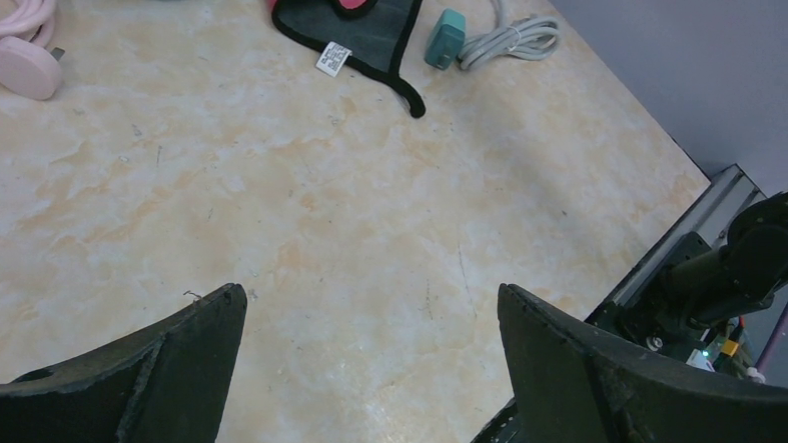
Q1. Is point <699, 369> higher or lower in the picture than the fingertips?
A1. lower

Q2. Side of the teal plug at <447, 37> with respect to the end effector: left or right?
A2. right

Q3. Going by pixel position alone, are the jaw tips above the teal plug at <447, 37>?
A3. no

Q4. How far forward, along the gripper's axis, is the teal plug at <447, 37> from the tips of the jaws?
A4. 349 millimeters

